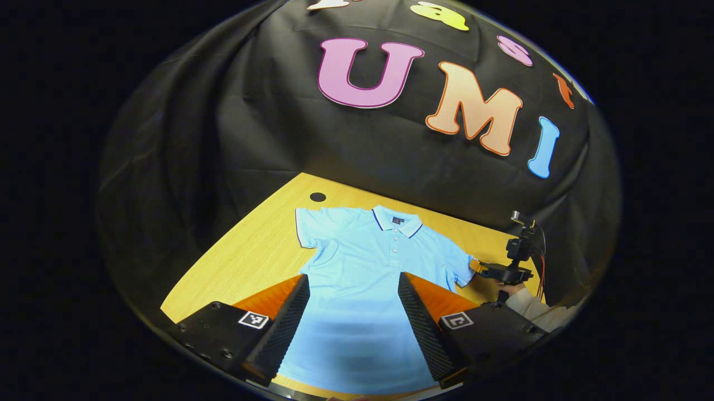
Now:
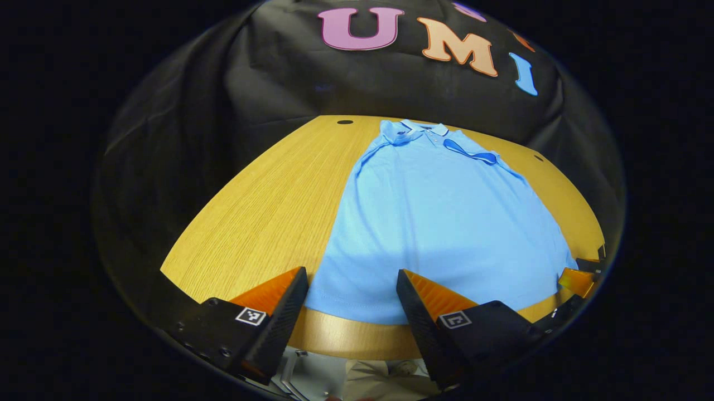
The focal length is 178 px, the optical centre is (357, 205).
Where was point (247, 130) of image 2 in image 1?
[231, 171]
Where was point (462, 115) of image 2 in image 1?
[448, 201]
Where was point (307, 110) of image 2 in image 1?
[290, 164]
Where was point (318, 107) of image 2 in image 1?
[301, 161]
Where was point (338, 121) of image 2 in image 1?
[314, 193]
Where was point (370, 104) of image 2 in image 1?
[352, 175]
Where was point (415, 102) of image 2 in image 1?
[400, 181]
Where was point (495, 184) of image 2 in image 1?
hidden
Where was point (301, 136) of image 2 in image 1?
[264, 216]
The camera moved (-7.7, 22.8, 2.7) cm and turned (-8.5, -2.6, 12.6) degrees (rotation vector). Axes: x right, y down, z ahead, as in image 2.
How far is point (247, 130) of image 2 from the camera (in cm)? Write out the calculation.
In image 1: (231, 171)
Lens distortion: too large to triangulate
Depth by eye ~ 59.3 cm
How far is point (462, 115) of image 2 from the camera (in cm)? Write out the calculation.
In image 1: (448, 201)
Lens distortion: too large to triangulate
Depth by eye ~ 53.5 cm
